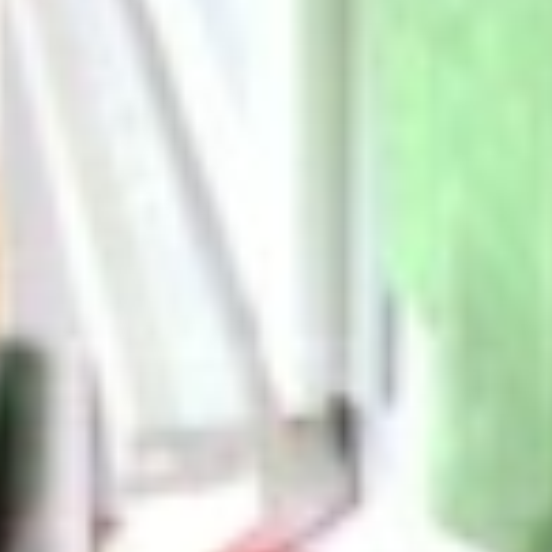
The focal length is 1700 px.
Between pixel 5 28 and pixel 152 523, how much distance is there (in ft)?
0.191

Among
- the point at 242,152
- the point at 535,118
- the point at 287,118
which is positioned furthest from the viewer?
the point at 242,152

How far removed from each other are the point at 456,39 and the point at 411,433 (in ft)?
0.166

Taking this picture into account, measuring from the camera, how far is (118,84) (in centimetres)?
15.9

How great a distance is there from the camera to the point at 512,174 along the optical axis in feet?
0.233

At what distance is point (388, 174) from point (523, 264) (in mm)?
39

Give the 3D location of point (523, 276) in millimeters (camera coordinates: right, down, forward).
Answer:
(10, 0, 70)

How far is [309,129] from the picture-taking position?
0.124 meters

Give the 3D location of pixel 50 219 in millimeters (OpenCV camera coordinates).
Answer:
(-26, -7, 202)

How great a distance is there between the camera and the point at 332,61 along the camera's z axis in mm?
124

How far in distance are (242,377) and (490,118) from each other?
61 mm

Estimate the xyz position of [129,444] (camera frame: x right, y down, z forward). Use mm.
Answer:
(-11, 13, 130)

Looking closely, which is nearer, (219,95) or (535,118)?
(535,118)

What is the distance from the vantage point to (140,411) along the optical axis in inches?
5.12

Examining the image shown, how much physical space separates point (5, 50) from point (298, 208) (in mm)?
81

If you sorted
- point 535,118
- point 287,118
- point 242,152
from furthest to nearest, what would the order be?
point 242,152 → point 287,118 → point 535,118

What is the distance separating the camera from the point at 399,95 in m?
0.101

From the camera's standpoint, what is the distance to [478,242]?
7.8cm

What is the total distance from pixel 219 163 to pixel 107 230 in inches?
0.49

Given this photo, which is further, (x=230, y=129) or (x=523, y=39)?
(x=230, y=129)

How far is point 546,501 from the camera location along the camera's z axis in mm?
68

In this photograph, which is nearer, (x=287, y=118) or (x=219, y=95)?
(x=287, y=118)

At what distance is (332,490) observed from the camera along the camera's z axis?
14.0 cm
